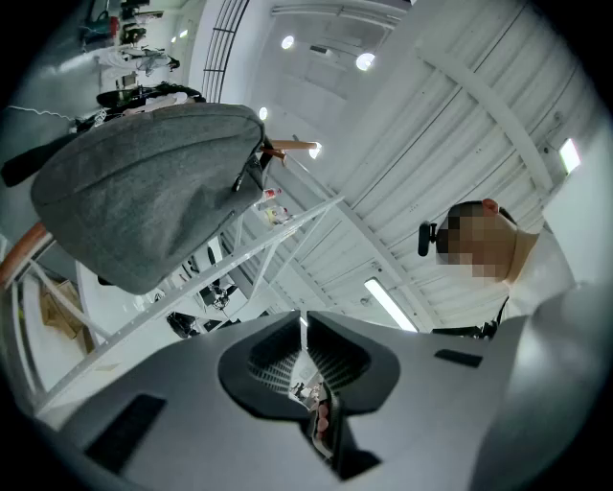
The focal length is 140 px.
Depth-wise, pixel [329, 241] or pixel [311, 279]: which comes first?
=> Pixel [329, 241].
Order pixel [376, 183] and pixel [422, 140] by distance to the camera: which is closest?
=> Pixel [422, 140].
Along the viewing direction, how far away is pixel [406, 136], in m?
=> ~1.10 m.
